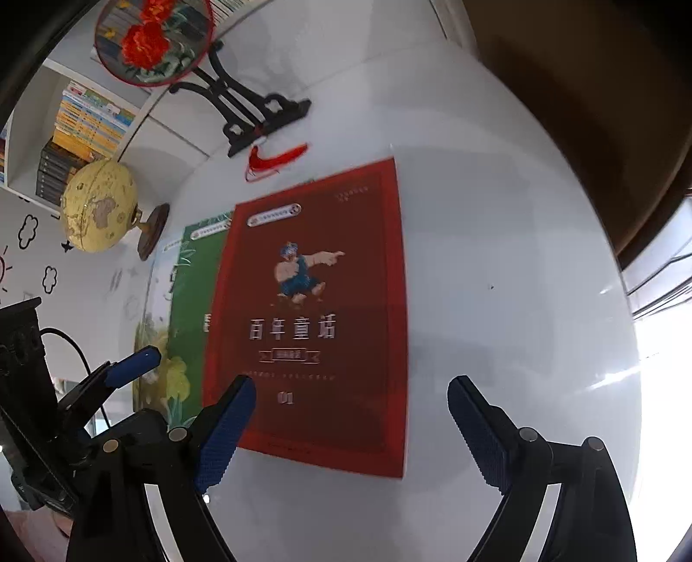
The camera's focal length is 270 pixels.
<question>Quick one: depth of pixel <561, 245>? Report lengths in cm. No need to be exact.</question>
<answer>12 cm from the camera.</answer>
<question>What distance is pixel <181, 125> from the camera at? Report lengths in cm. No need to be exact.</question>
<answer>Roughly 33 cm from the viewpoint.</answer>
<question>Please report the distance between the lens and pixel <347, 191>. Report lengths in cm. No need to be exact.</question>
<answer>I'd say 20 cm.</answer>
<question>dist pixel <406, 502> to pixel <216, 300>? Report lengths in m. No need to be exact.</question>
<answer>About 0.22 m, straight-line.</answer>
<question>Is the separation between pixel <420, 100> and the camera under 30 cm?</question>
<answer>yes</answer>
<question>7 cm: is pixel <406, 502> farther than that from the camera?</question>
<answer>yes</answer>
